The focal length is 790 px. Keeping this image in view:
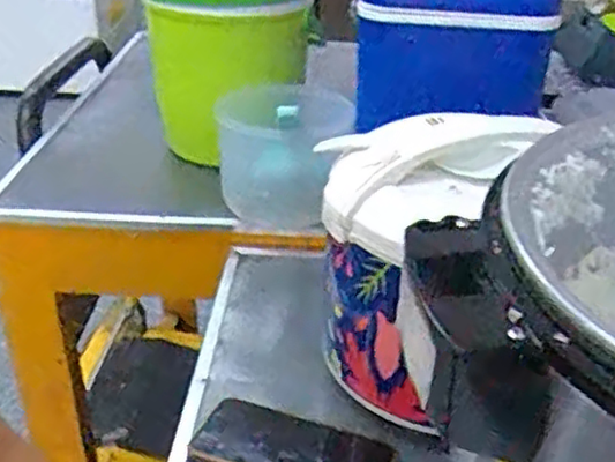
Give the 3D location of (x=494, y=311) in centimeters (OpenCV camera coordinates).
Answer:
(8.4, 3.6, 35.1)

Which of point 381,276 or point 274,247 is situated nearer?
point 381,276

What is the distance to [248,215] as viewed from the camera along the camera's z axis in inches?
37.52

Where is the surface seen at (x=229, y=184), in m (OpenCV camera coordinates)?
(-0.092, -0.055, 0.948)

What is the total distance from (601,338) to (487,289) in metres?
0.063

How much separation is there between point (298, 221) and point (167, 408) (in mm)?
920

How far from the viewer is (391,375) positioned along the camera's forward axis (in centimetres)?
65.8

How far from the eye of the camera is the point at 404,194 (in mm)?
622

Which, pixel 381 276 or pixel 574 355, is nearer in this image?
pixel 574 355

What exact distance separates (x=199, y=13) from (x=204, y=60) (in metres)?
0.058

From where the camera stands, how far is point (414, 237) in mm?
406

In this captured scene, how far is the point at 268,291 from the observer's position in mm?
904

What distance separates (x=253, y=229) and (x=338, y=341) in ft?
0.939

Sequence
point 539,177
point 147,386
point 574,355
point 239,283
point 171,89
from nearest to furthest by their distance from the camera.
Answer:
point 574,355
point 539,177
point 239,283
point 171,89
point 147,386

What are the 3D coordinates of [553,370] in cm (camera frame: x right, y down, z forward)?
(10.3, 5.8, 32.5)

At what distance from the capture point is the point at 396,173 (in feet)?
2.060

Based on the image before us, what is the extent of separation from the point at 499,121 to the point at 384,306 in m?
0.186

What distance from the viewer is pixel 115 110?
1.689 meters

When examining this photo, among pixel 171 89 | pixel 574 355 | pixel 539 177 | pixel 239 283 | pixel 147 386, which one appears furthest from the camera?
pixel 147 386

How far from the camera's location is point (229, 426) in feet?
2.271

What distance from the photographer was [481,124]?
68.2 centimetres

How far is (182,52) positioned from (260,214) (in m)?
0.245

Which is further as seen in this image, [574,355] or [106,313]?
[106,313]
